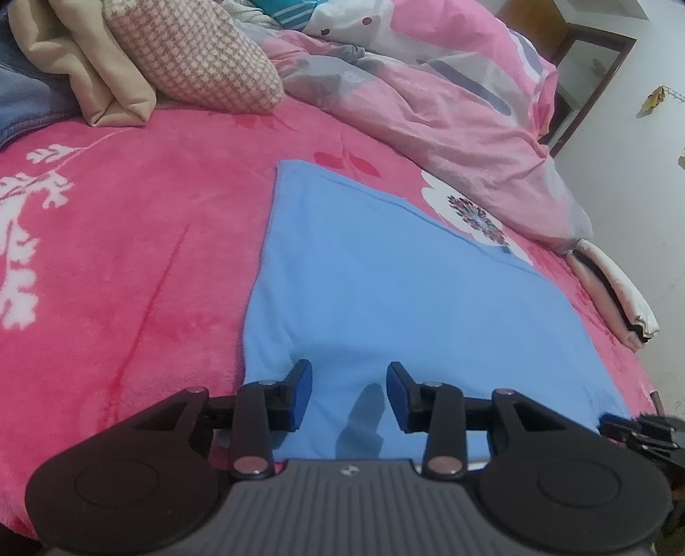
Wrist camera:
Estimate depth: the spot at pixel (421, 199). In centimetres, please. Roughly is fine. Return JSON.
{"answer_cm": 46}

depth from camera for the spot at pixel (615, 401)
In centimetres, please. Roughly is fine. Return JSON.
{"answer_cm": 30}

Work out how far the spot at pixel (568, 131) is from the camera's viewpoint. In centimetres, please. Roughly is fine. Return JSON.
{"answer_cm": 177}

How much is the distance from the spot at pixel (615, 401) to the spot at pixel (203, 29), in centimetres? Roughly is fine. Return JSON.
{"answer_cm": 69}

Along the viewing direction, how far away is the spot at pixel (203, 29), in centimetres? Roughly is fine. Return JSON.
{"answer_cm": 27}

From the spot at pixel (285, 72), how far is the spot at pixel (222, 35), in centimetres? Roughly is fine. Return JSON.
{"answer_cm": 26}

